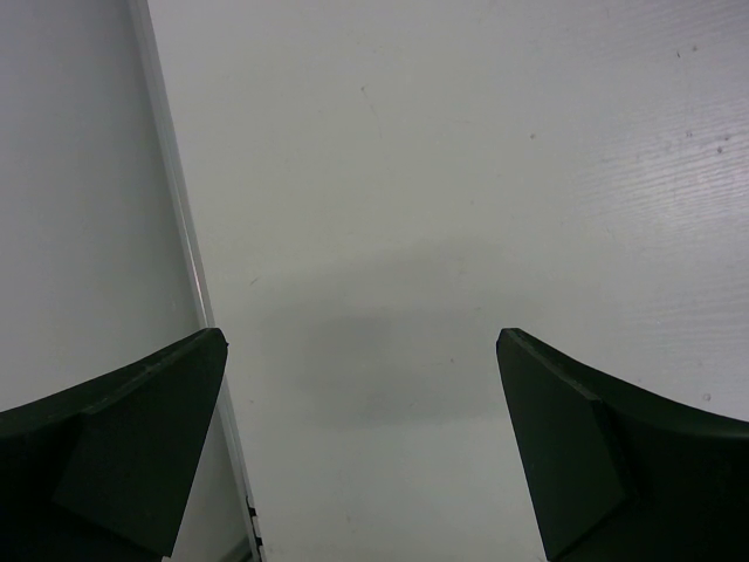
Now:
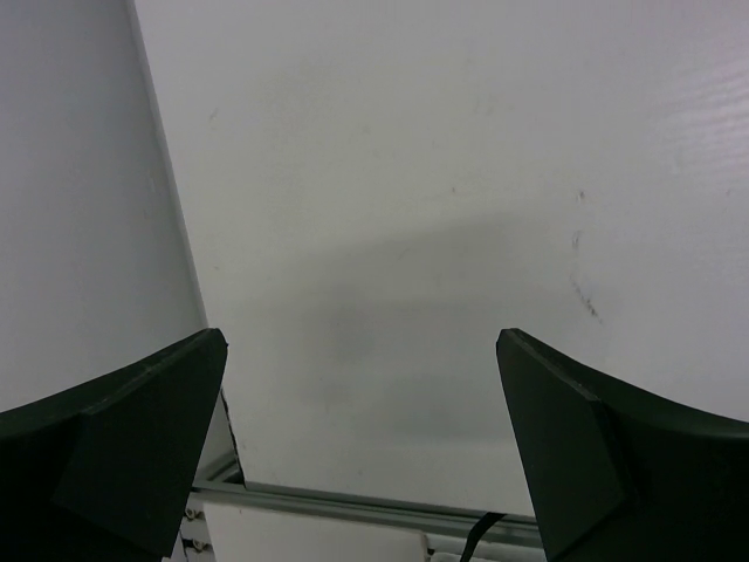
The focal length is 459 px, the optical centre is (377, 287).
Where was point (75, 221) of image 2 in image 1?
[119, 354]
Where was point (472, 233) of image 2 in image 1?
[465, 393]
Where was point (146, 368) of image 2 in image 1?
on the gripper
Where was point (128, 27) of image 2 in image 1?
[161, 178]
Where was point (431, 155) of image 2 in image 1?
[433, 335]
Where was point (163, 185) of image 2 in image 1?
[186, 310]
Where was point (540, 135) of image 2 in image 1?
hidden
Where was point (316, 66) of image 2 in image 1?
[344, 259]
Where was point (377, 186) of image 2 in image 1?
[391, 352]
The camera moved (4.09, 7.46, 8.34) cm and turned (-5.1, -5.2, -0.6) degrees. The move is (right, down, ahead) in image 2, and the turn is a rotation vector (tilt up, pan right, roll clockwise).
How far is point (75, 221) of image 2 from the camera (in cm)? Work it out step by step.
In image 1: (119, 354)
Lens distortion: small
Without the rotation = (119, 354) rotated by (5.1, 5.2, 0.6) degrees = (173, 308)
Disparity in x = 173 - 75 = 98 px
Pixels from centre = 173 - 377 = -204 px
Depth = (focal length * move right - pixels from centre * move ahead) / disparity = (459 * 4.09 - (-204) * 8.34) / 98 = (1877.31 - (-1701.36)) / 98 = 3578.67 / 98 = 36.5 cm
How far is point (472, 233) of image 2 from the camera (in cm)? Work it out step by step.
In image 1: (465, 393)
Lens distortion: small
Without the rotation = (465, 393) rotated by (5.1, 5.2, 0.6) degrees = (506, 354)
Disparity in y = 354 - 233 = 121 px
Pixels from centre = 354 - 287 = 67 px
Depth = (focal length * move down - pixels from centre * move ahead) / disparity = (459 * 7.46 - 67 * 8.34) / 121 = (3424.14 - 558.78) / 121 = 2865.36 / 121 = 23.7 cm
